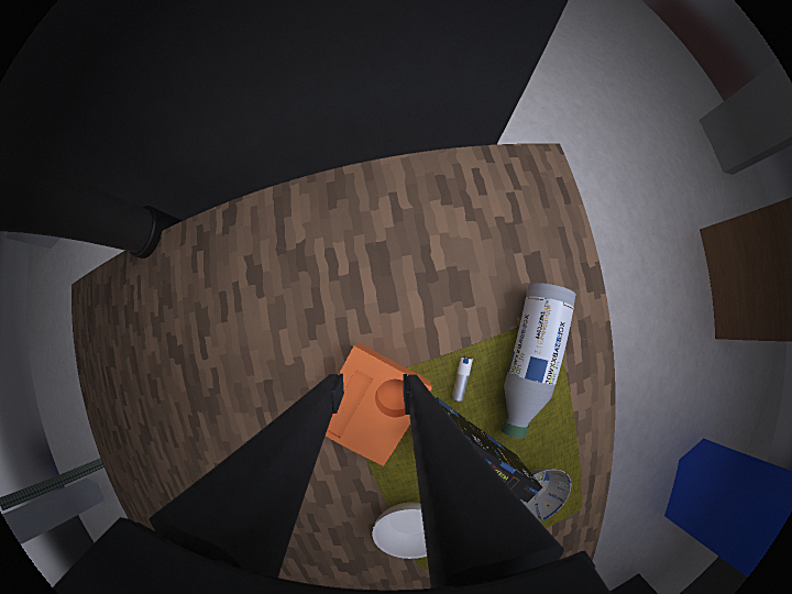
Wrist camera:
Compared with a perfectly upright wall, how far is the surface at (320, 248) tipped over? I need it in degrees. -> 90 deg
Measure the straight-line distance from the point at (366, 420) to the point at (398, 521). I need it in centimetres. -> 17.8 cm
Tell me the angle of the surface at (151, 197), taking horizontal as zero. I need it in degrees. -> 90 deg
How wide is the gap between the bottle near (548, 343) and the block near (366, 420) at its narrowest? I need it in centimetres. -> 8.2 cm
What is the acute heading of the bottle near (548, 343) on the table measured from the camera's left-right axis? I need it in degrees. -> 75 deg
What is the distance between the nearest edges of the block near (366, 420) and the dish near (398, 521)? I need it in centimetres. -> 6.7 cm
